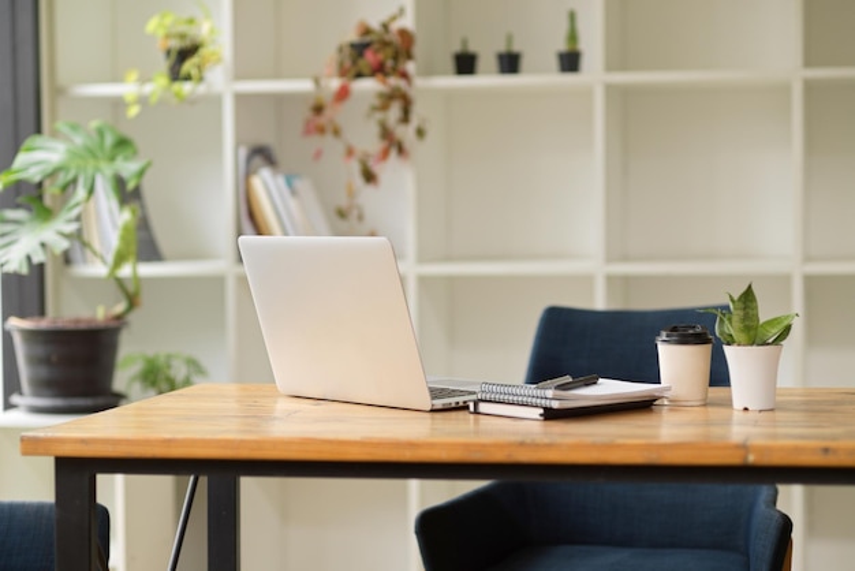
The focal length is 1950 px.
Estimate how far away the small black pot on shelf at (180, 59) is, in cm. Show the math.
Edges: (184, 45), (184, 80)
Actual span across the view ≈ 10.1 cm
Span in pixels = 80 − 45 = 35 px
Depth = focal length × actual span ÷ span in pixels = 1950 × 10.1 ÷ 35 = 562.7 cm
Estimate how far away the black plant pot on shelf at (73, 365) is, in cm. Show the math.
Edges: (5, 324), (126, 324)
Actual span across the view ≈ 33.1 cm
Span in pixels = 126 − 5 = 121 px
Depth = focal length × actual span ÷ span in pixels = 1950 × 33.1 ÷ 121 = 533.4 cm
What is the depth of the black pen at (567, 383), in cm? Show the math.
Edges: (537, 383), (597, 382)
Actual span across the view ≈ 9.1 cm
Span in pixels = √((597 − 537)² + (383 − 382)²) = 60 px
Depth = focal length × actual span ÷ span in pixels = 1950 × 9.1 ÷ 60 = 295.8 cm
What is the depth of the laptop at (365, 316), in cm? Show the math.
Edges: (239, 238), (473, 399)
Actual span across the view ≈ 45.0 cm
Span in pixels = √((473 − 239)² + (399 − 238)²) = 284 px
Depth = focal length × actual span ÷ span in pixels = 1950 × 45.0 ÷ 284 = 309.0 cm
